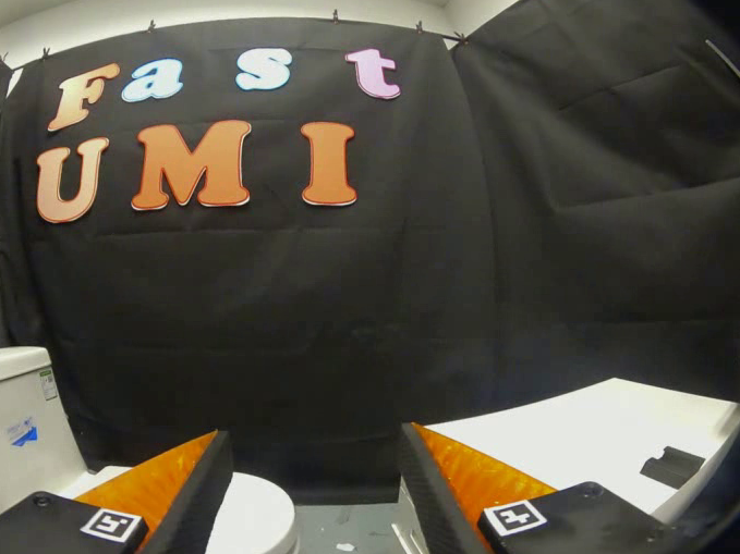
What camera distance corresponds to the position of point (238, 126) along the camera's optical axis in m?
1.062

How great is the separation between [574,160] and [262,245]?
1.082 metres

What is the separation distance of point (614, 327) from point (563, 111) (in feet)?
2.709

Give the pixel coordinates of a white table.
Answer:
(590, 435)

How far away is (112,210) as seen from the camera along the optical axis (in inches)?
37.57

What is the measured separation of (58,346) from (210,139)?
103.6 cm

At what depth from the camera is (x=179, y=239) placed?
1.012m

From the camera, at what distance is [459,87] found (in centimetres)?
124.5

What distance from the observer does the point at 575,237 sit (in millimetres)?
1004

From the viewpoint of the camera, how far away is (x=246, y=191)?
1.067m

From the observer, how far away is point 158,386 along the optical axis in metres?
0.998

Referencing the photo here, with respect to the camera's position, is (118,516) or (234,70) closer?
(118,516)

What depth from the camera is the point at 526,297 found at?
1.149 meters

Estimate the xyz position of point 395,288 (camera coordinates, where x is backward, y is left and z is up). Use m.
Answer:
(-1.178, -0.084, -0.045)

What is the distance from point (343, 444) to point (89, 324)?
1.030m

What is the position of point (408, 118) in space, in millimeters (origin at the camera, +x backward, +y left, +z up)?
(-1208, -161, 677)

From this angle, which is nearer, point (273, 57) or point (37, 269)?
point (37, 269)
